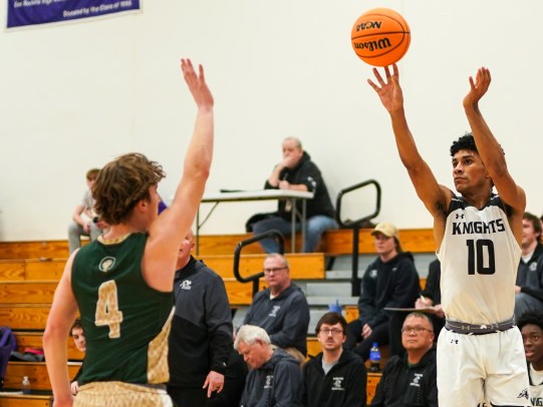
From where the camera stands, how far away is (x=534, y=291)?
48.8ft

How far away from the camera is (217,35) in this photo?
2455 cm

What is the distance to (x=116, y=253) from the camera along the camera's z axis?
234 inches

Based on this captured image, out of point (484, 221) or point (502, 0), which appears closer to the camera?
point (484, 221)

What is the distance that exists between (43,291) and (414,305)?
24.0ft

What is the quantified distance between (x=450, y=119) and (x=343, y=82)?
6.95ft

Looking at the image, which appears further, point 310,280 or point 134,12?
point 134,12

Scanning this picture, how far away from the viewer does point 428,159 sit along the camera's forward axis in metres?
21.1

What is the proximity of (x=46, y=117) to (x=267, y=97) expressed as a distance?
15.5ft

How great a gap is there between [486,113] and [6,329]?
651 centimetres

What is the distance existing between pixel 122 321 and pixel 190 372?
18.6 ft

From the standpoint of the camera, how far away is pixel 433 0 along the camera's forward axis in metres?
21.6

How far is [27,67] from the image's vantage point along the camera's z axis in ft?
88.9

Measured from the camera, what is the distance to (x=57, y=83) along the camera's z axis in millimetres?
26672

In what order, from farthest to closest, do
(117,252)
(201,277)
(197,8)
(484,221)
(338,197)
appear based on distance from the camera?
(197,8) → (338,197) → (201,277) → (484,221) → (117,252)

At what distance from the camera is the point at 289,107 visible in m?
23.3

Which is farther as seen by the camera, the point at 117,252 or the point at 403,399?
the point at 403,399

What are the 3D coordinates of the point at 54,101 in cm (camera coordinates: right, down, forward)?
(-353, -166, 2662)

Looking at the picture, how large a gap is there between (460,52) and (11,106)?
9078 millimetres

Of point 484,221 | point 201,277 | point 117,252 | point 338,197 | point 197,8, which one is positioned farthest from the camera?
point 197,8

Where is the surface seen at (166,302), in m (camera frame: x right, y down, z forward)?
(-0.38, 0.36, 5.92)

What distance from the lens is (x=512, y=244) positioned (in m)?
9.04

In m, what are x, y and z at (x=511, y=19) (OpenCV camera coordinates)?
(3.02, -2.32, 20.55)
